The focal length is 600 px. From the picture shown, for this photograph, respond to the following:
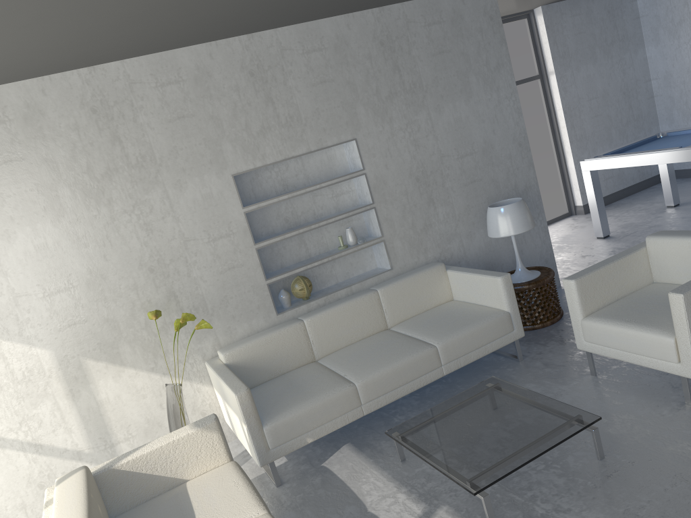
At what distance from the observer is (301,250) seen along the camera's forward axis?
433 centimetres

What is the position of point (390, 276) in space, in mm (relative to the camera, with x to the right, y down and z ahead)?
(330, 132, 4404)

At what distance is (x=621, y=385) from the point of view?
3272 millimetres

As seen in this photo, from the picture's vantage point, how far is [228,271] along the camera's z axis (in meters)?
3.90

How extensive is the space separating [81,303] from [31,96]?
3.99 feet

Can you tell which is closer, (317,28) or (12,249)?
(12,249)

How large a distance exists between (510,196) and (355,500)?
2.83 m

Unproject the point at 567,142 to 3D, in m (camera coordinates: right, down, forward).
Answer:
(2.67, -1.40, 7.20)

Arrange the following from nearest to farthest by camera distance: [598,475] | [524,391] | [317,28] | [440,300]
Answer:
[598,475]
[524,391]
[317,28]
[440,300]

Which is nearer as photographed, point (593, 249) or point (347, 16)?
point (347, 16)

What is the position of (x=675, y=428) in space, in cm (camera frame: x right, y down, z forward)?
(153, 79, 278)

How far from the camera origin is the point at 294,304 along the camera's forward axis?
4.21 meters

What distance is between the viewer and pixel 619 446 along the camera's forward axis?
276 cm

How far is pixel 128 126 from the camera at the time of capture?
3599 mm

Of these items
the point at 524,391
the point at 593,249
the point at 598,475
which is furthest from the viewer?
the point at 593,249

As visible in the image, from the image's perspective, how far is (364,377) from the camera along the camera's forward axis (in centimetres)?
344

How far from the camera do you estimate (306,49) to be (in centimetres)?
403

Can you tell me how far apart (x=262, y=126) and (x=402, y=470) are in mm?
2298

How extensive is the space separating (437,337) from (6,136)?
2.75 m

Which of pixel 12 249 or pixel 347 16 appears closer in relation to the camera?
pixel 12 249

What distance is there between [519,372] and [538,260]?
1.49m

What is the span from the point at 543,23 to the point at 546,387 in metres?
5.00

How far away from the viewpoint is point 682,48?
717 cm
